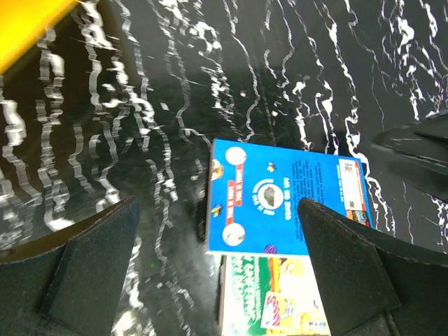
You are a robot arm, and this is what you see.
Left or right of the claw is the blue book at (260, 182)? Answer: right
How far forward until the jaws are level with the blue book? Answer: 4.4 inches
